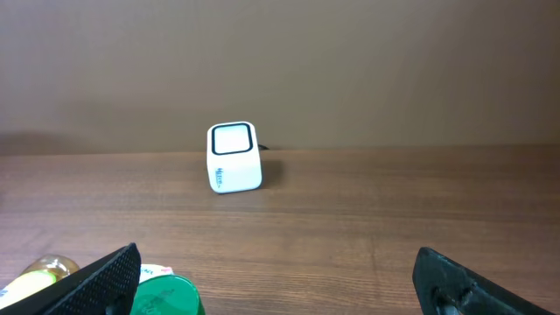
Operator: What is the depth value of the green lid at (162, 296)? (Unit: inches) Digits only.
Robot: 7.8
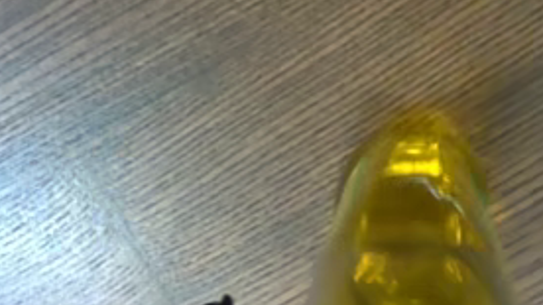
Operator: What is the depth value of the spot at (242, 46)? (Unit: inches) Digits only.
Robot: 7.8
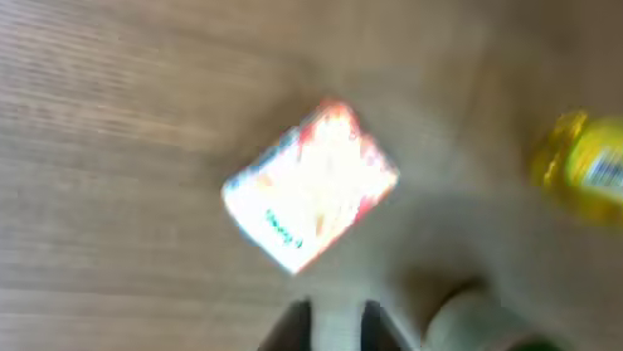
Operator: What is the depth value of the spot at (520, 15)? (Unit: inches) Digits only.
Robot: 9.4
